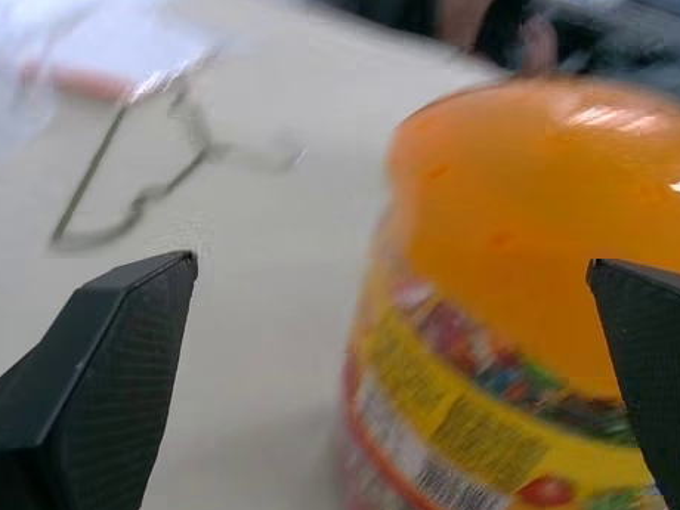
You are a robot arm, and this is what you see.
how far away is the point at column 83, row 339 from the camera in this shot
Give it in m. 0.068 m.
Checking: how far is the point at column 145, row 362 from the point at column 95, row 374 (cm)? 1.5 cm.
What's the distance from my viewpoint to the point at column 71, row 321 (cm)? 7.1 cm.
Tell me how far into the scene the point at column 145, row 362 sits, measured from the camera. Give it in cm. 8.0 cm.
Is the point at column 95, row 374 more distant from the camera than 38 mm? Yes.
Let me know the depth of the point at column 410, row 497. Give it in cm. 20.6 cm.
